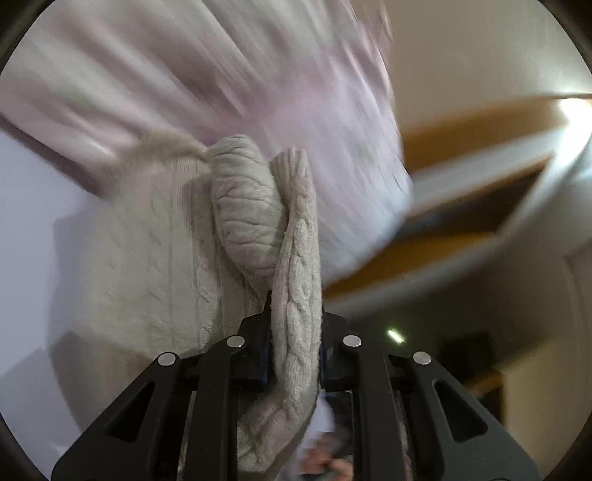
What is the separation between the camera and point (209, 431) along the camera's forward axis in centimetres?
4.2

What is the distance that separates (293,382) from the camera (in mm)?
70

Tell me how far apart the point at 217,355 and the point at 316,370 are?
3.3cm

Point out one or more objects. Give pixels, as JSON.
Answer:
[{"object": "pink-white pillow", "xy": [259, 81]}]

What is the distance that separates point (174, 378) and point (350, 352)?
5.5 cm

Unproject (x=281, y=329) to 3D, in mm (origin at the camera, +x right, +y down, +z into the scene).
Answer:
(-8, 26, 76)

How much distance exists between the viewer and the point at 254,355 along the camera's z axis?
73 mm

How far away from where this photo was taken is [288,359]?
2.85 inches

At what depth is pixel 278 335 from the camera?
76mm

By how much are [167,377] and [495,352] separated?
2.974 metres

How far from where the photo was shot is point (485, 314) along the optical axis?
211.8 cm

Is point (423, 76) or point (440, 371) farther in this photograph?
point (423, 76)

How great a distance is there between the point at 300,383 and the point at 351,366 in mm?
17

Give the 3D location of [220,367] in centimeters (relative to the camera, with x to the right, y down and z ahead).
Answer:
(-2.6, 3.5, 6.4)

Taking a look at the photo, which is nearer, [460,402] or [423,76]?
[460,402]

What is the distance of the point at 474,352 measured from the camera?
2.039 metres

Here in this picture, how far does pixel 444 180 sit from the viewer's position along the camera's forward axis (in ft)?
2.305
